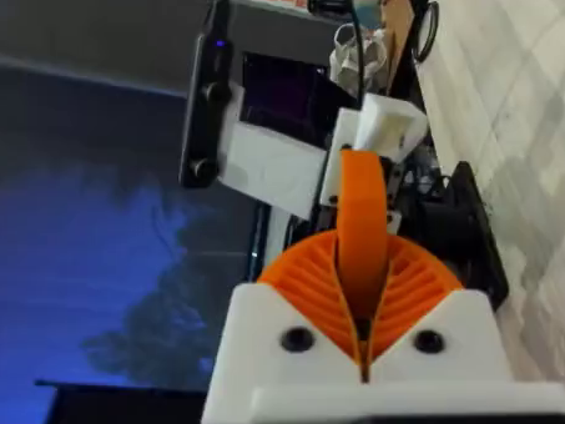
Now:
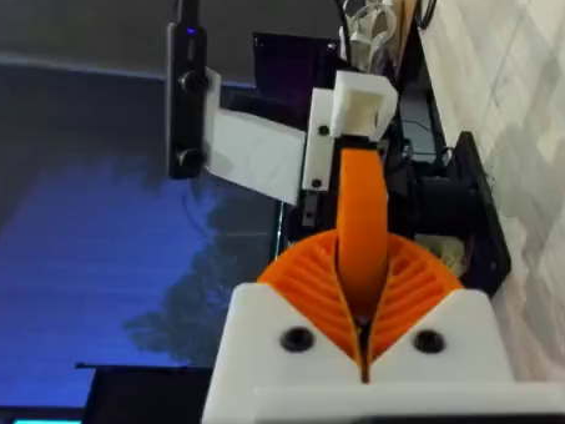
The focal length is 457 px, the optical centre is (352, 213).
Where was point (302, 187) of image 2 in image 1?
[318, 203]
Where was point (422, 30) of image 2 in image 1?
[418, 63]
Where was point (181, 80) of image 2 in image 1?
[205, 90]
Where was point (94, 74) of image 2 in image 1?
[71, 81]
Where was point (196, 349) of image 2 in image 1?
[159, 371]
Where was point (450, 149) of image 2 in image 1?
[447, 177]
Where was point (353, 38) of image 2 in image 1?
[344, 65]
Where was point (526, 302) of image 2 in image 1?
[524, 325]
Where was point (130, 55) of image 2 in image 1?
[111, 65]
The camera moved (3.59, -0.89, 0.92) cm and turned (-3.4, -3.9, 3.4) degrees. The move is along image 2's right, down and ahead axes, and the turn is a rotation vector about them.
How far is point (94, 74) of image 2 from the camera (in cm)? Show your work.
Same point in image 1: (71, 81)
Lens distortion: small
With the camera's turn undone = (71, 81) rotated by (3.4, 3.9, -3.4) degrees = (100, 73)
Shift in x = 100 - 94 = 6 px, too small to triangulate
Estimated depth ≈ 302.8 cm
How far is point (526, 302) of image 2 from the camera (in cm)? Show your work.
Same point in image 1: (524, 325)
Lens distortion: small
With the camera's turn undone = (524, 325) rotated by (3.4, 3.9, -3.4) degrees = (564, 288)
Shift in x = 564 - 526 = 38 px
Pixels from centre = 564 - 352 = 212 px
Depth = (focal length × move right - pixels from centre × move ahead) / shift = (457 × 3.59 - 212 × 0.92) / 38 = (1640.63 - 195.04) / 38 = 1445.59 / 38 = 38.0 cm
